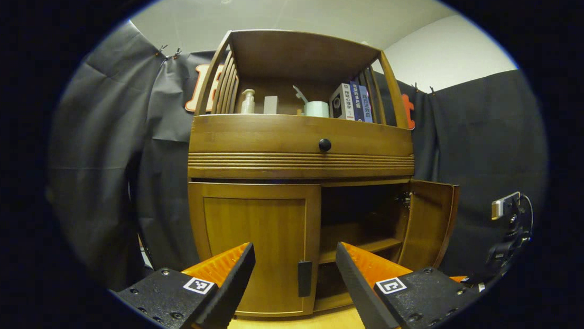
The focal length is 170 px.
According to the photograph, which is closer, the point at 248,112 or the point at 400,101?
the point at 400,101

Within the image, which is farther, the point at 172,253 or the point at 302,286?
the point at 172,253

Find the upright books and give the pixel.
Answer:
(356,101)

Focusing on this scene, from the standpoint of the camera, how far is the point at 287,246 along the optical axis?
1.027ft

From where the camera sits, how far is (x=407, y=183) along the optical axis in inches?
13.92

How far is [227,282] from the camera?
0.073 metres

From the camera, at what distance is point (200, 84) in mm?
680

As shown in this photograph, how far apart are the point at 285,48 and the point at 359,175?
573mm

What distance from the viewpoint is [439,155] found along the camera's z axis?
795mm

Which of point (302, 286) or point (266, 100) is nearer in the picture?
point (302, 286)

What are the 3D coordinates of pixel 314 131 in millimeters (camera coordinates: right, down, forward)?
(43, -72, 324)

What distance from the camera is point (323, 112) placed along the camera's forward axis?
19.94 inches

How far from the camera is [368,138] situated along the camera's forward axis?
1.115 ft

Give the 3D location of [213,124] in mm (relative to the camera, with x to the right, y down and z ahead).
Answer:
(-154, -90, 299)

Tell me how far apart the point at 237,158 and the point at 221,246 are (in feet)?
0.694

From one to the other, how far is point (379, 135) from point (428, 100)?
105.1 cm

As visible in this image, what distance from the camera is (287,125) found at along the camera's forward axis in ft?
1.042

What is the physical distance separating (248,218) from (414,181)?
385 mm
